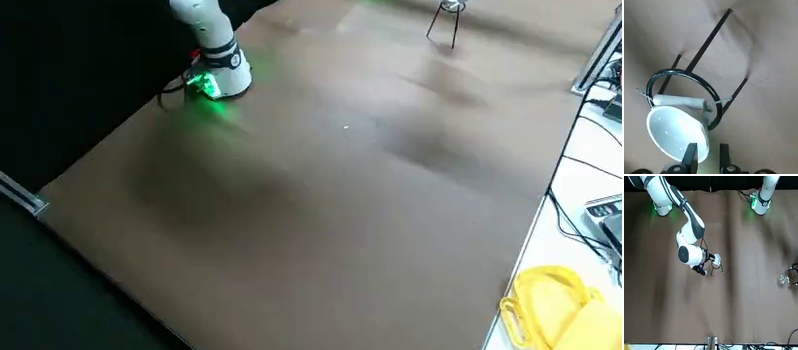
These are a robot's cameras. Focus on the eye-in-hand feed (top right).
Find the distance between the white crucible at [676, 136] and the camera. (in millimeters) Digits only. 186
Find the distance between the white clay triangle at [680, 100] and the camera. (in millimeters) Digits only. 174
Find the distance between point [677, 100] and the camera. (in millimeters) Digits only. 175
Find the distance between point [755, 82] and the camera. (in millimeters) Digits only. 296
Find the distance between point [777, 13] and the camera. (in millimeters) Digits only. 229
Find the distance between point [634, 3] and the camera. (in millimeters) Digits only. 279
